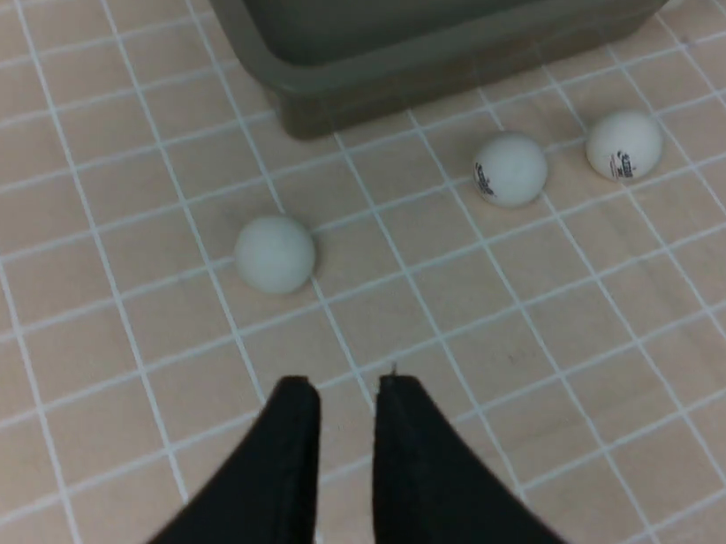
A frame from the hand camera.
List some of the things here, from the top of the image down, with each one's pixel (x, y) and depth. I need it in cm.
white ball: [625, 146], 43.3 cm
white ball: [510, 170], 41.7 cm
white ball: [274, 254], 38.4 cm

